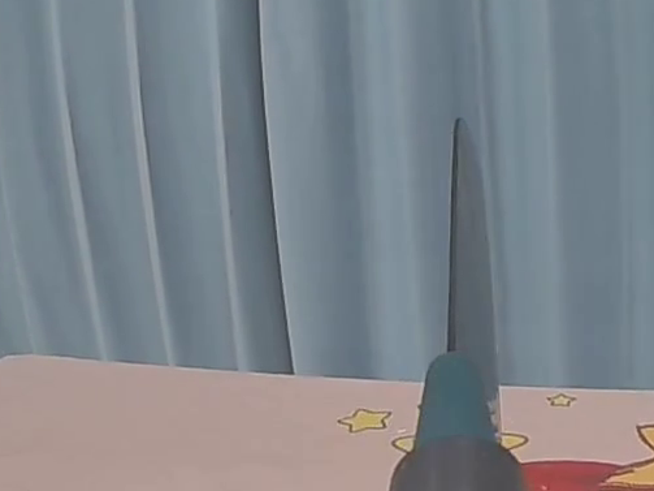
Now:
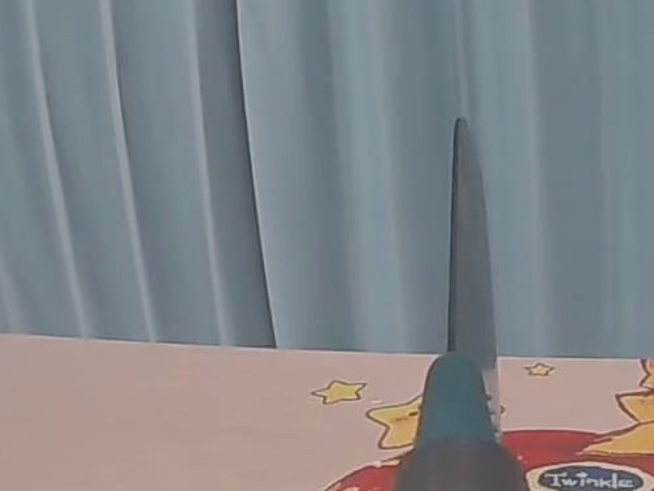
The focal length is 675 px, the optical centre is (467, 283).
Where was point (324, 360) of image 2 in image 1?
[349, 388]
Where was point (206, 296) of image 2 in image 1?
[225, 320]
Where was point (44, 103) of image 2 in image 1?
[68, 126]
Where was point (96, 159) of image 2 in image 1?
[119, 182]
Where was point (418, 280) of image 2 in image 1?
[436, 307]
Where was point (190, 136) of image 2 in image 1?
[212, 161]
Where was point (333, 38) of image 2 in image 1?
[355, 67]
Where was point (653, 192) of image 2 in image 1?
out of view
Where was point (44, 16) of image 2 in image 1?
[69, 40]
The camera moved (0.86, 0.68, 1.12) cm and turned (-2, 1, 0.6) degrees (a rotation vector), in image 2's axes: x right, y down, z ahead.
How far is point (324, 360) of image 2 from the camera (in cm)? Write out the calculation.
Same point in image 1: (349, 388)
Lens distortion: small
Corrected for the turn = (349, 388) rotated by (2, -1, -0.6) degrees = (338, 366)
Disparity in x = 338 - 324 = 14 px
Pixels from centre = 338 - 467 = -129 px
Depth = (focal length × move right - pixels from centre × move ahead) / disparity = (675 × 0.86 - (-129) × 1.12) / 14 = (580.5 - (-144.48)) / 14 = 724.98 / 14 = 51.8 cm
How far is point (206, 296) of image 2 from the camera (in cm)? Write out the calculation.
Same point in image 1: (225, 320)
Lens distortion: too large to triangulate
Depth ≈ 111.9 cm
